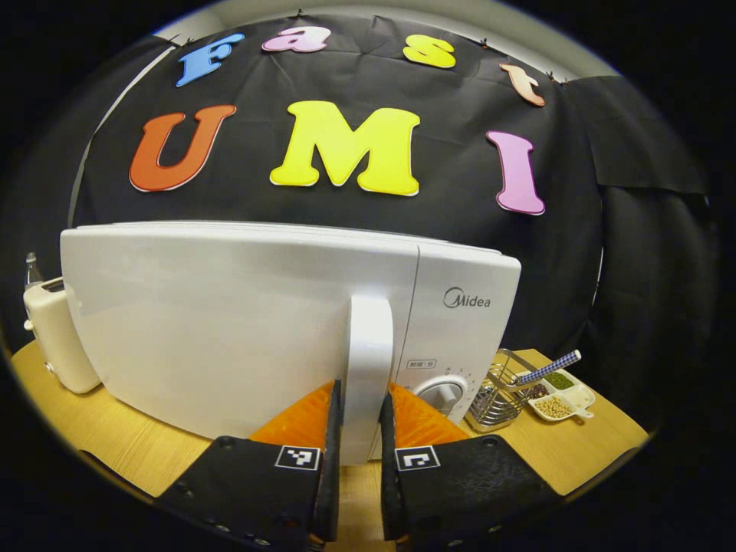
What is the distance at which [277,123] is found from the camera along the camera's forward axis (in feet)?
1.424

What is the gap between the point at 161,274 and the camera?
10.8 cm

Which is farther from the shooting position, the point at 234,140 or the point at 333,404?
the point at 234,140

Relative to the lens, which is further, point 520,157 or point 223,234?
point 520,157

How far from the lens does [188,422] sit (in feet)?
0.442

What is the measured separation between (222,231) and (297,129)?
1.621 ft

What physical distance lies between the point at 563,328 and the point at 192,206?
1071mm

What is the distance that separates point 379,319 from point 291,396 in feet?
0.268

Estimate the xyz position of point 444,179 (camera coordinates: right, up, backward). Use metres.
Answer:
(0.174, 0.249, -0.501)

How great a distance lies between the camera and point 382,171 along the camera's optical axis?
1.607ft

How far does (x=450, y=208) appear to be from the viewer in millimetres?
508

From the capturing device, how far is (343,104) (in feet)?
1.482

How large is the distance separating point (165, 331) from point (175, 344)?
0.039 feet

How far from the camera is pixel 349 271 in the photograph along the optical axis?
117 mm

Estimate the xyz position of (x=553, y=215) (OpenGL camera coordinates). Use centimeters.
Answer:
(52.2, 19.3, -52.3)

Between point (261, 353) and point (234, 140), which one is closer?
point (261, 353)

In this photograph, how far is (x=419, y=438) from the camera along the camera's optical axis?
7.9 cm
